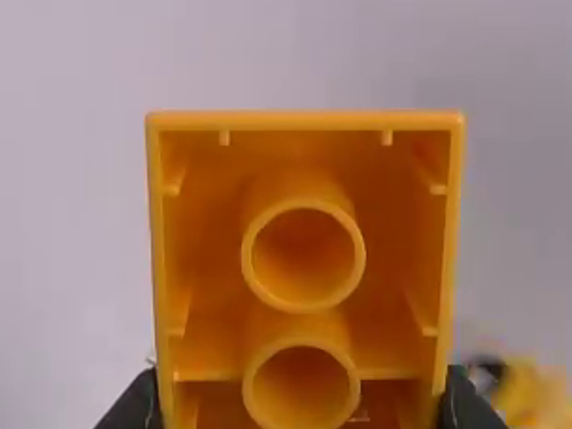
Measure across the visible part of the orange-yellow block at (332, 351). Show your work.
Real size ≈ 3.1 cm
Edge pixels: (157, 351), (448, 351)
Size in pixels = 448 - 157 = 291 px
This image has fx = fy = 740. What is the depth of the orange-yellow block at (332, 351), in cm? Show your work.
Distance from the camera = focal length × real size / size in pixels = 740 × 3.1 / 291 = 7.9 cm
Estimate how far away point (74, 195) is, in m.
0.229
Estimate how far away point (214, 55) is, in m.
0.275
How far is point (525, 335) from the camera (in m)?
0.294
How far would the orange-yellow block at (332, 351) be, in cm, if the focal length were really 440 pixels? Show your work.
Distance from the camera = focal length × real size / size in pixels = 440 × 3.1 / 291 = 4.7 cm
